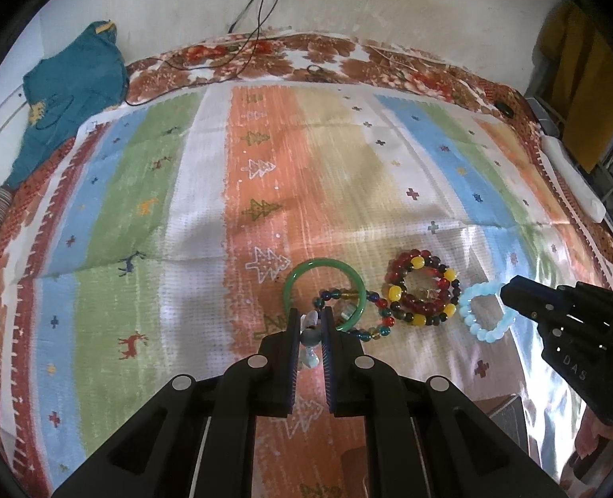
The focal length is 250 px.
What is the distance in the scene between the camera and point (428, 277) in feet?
0.766

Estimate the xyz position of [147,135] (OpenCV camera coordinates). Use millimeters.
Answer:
(-274, -198, 322)

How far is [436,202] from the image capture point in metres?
0.290

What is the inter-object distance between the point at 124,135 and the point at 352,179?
42.4 centimetres

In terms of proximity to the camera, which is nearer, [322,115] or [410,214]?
[410,214]

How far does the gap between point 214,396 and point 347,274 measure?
18.4 centimetres

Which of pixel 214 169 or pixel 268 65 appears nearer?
pixel 214 169

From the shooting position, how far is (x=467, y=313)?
0.209m

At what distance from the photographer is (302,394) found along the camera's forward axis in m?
0.168

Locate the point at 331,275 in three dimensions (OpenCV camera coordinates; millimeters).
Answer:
(24, 25, 230)

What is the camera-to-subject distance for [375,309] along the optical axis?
0.213m

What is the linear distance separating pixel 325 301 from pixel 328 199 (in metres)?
0.120

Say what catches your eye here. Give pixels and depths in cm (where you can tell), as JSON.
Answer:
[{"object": "green bangle", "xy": [325, 290]}, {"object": "light blue bead bracelet", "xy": [486, 312]}, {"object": "dark multicolour bead bracelet", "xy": [387, 321]}, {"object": "teal garment", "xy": [71, 90]}, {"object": "striped patterned cloth", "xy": [266, 173], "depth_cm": 28.8}]

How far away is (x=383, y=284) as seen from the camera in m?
0.228

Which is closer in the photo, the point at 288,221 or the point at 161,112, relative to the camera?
the point at 288,221

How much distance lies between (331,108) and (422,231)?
29.1 centimetres

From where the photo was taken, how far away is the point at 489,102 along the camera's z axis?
59.8cm

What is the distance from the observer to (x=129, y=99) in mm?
405
